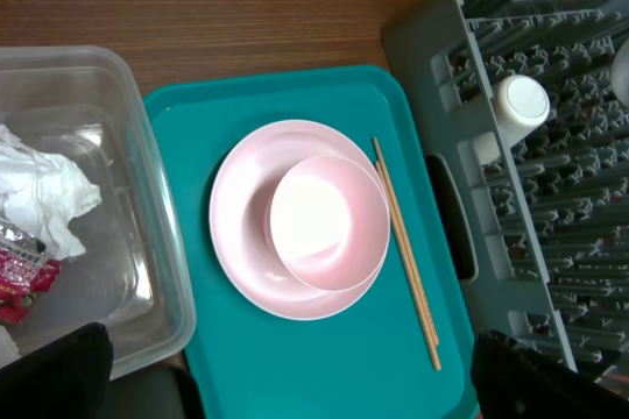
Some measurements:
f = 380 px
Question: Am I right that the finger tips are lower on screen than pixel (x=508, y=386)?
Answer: No.

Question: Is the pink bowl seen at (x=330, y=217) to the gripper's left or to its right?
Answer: The pink bowl seen at (x=330, y=217) is positioned to the gripper's right.

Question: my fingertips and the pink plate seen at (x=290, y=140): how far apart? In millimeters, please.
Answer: Right now, the pink plate seen at (x=290, y=140) is 287 mm from the gripper tips.

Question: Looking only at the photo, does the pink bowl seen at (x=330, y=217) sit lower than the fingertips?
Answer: No.

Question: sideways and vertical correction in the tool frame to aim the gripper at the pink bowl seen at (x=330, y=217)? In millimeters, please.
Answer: Aligning the claw with the pink bowl seen at (x=330, y=217) in gripper coordinates takes 37 mm right and 100 mm down.

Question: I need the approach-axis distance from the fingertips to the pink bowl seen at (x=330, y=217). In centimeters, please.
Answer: The remaining forward travel before the fingers are even with the pink bowl seen at (x=330, y=217) is 26.6 cm.

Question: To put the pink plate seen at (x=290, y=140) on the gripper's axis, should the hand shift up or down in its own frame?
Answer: For pointing at the pink plate seen at (x=290, y=140), the required vertical shift in the gripper frame is down.

